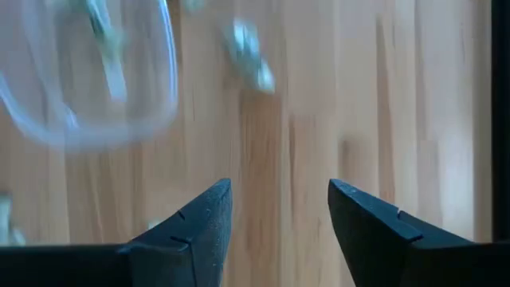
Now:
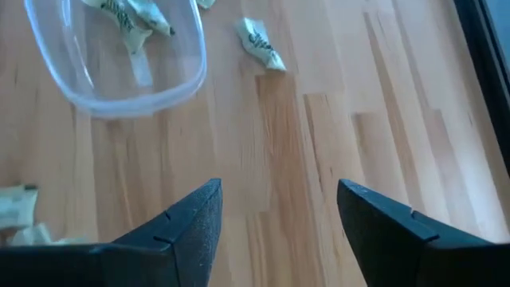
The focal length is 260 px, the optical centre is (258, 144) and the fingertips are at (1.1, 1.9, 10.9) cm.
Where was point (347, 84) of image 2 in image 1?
[340, 106]
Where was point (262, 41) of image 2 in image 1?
[251, 54]
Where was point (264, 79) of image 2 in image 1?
[248, 96]
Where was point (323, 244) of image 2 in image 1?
[285, 261]
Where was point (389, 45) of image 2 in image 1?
[398, 63]
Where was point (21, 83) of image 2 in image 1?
out of view
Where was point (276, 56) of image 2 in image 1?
[264, 71]
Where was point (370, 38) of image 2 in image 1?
[378, 53]
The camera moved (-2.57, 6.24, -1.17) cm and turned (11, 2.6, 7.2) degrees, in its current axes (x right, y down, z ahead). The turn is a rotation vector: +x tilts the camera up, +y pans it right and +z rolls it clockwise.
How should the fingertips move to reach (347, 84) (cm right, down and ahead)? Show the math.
In image 1: (340, 106)
Lens distortion: small
Without the rotation = (340, 106) rotated by (-11, -2.6, -7.2) degrees = (324, 147)
Shift in y = 147 - 84 = 63 px
Pixels from centre = 147 - 144 = 3 px
Depth = (focal length * move down - pixels from centre * move ahead) / shift = (260 * 6.24 - 3 * (-1.17)) / 63 = (1622.4 - (-3.51)) / 63 = 1625.91 / 63 = 25.8 cm
Right of the camera = (x - centre x) * depth / focal length = (347 - 258) * 25.8 / 260 = 8.8 cm
Down from the camera = (y - centre y) * depth / focal length = (84 - 144) * 25.8 / 260 = -6.0 cm
From the fingertips = (right, down, depth) - fingertips = (8.8, -6.0, 25.8) - (1.1, 1.9, 10.9) = (7.7, -7.9, 14.9) cm
If I closed now, would that point be between the fingertips? no
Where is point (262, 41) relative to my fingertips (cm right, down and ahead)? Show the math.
In image 1: (251, 54)
Lens distortion: small
Without the rotation = (251, 54) rotated by (-11, -2.6, -7.2) degrees = (232, 109)
Shift in y = 109 - 41 = 68 px
Pixels from centre = 109 - 144 = -35 px
Depth = (focal length * move down - pixels from centre * move ahead) / shift = (260 * 6.24 - (-35) * (-1.17)) / 68 = (1622.4 - 40.95) / 68 = 1581.45 / 68 = 23.3 cm
Right of the camera = (x - centre x) * depth / focal length = (262 - 258) * 23.3 / 260 = 0.4 cm
Down from the camera = (y - centre y) * depth / focal length = (41 - 144) * 23.3 / 260 = -9.2 cm
From the fingertips = (right, down, depth) - fingertips = (0.4, -9.2, 23.3) - (1.1, 1.9, 10.9) = (-0.7, -11.1, 12.4) cm
If I closed now, would that point be between the fingertips? no
